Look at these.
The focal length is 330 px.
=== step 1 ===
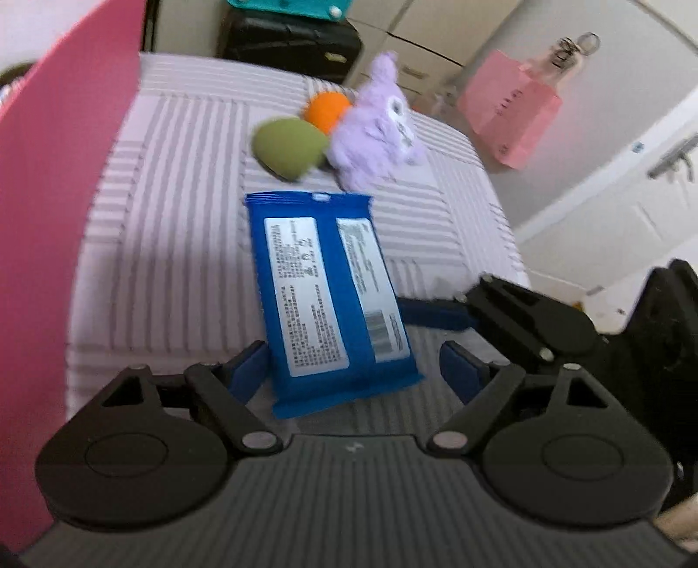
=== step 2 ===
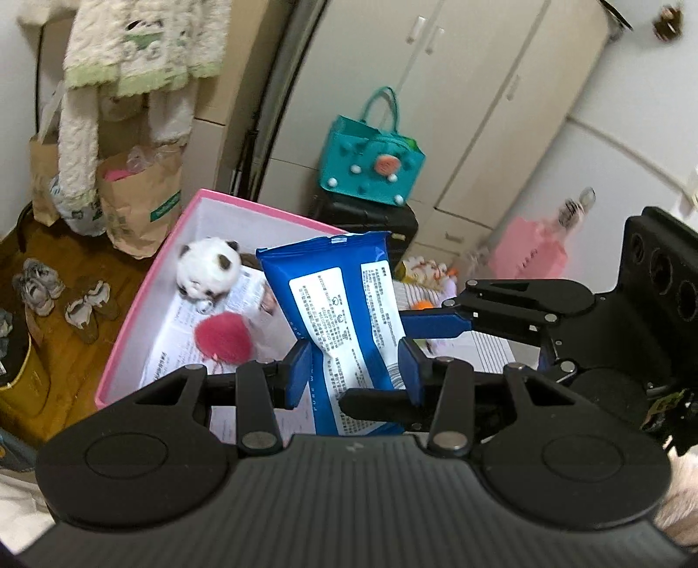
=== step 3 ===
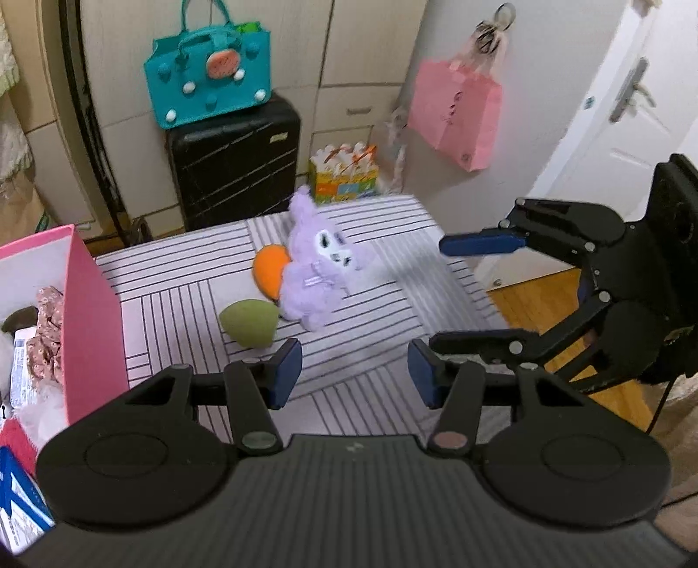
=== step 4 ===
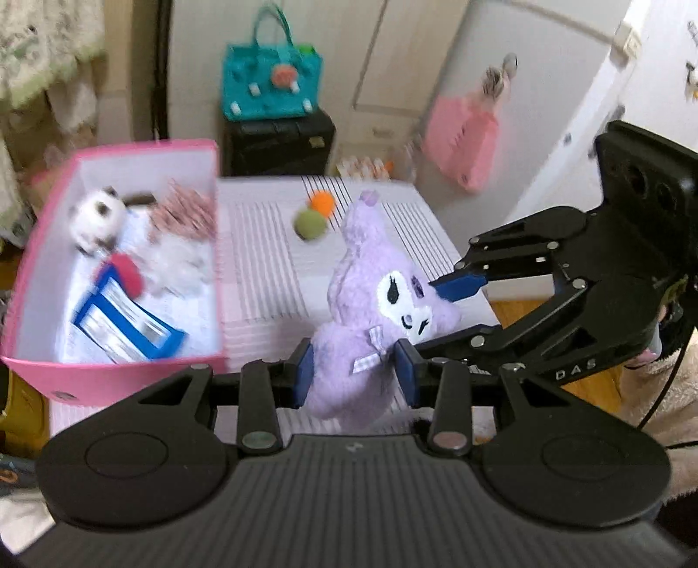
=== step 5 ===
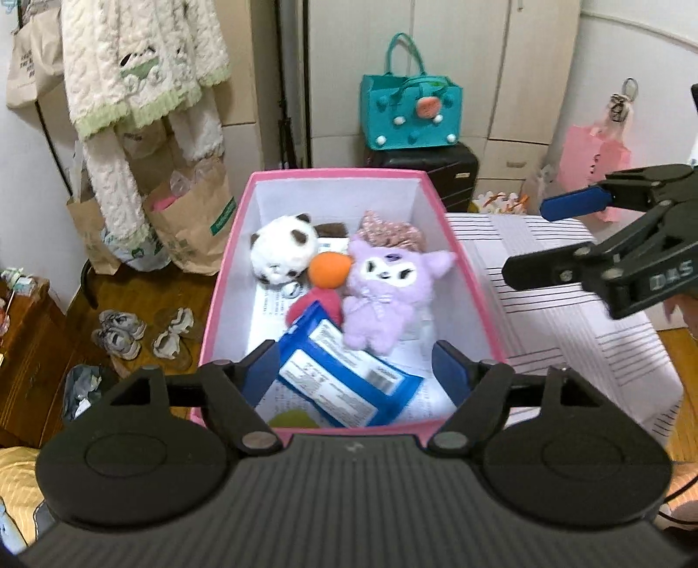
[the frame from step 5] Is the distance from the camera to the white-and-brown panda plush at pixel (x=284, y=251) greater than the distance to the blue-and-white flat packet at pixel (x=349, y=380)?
yes
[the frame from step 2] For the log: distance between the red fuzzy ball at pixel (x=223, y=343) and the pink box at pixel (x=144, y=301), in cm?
around 9.9 cm
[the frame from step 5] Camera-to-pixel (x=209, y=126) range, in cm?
around 94.2 cm
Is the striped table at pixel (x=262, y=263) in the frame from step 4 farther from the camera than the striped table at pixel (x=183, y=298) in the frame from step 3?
yes
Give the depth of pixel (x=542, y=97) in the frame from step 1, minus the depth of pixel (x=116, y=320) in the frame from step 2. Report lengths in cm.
-24.8 cm
